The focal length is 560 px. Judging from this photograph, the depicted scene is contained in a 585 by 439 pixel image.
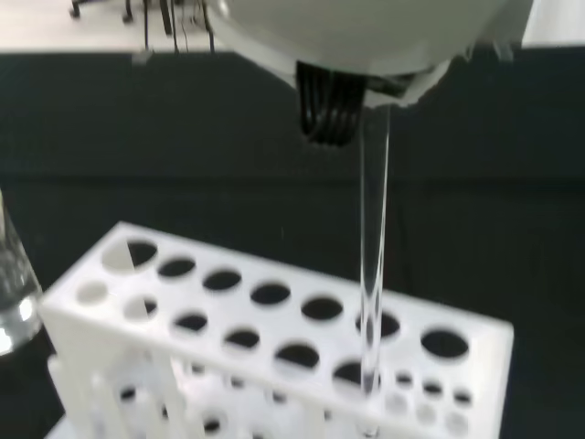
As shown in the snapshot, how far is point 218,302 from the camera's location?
284 mm

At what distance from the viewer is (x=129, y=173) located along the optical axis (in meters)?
0.553

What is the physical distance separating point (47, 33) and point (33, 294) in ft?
10.470

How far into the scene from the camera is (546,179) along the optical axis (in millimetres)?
514

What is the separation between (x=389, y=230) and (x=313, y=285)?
191 mm

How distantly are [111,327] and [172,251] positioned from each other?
0.058 metres

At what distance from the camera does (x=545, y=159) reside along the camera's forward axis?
54.0cm

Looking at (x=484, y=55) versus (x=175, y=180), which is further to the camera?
(x=484, y=55)

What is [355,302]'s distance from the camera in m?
0.279

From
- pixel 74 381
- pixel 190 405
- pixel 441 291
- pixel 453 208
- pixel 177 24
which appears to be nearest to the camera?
pixel 74 381

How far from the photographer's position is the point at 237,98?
0.677m

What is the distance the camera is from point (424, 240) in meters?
0.453

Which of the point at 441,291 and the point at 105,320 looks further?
the point at 441,291

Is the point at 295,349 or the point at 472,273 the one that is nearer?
the point at 295,349

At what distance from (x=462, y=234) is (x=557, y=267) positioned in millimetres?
73

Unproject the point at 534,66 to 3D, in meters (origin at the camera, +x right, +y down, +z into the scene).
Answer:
(0.301, -0.195, 0.711)

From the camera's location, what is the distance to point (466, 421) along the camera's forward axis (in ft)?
0.737

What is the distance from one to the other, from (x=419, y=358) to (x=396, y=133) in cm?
37.9

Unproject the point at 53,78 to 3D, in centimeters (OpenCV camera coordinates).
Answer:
(-31.9, -18.8, 74.5)

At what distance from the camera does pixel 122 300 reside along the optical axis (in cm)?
28.8

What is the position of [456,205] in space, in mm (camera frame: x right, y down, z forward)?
(141, -13, 489)

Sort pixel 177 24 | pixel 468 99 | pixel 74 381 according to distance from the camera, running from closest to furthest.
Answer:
pixel 74 381 < pixel 468 99 < pixel 177 24

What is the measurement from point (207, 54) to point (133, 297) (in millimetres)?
573
